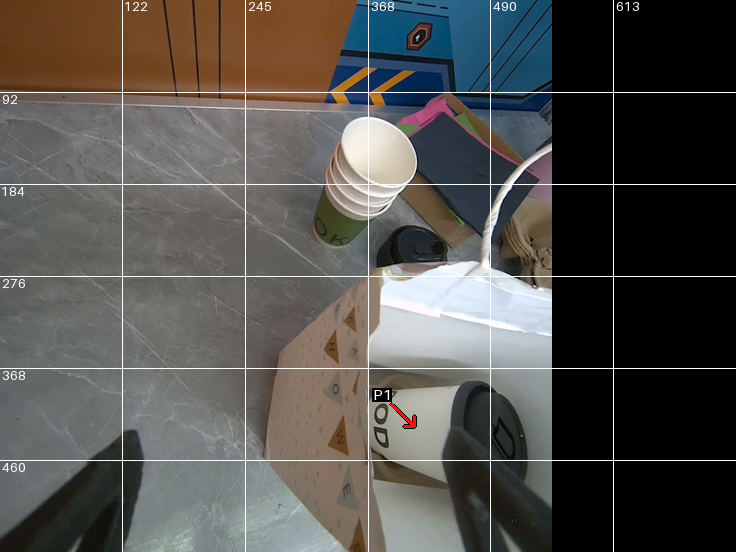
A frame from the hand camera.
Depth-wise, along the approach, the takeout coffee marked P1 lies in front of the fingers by 12.9 cm.
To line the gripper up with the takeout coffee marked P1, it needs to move 11.2 cm to the right.
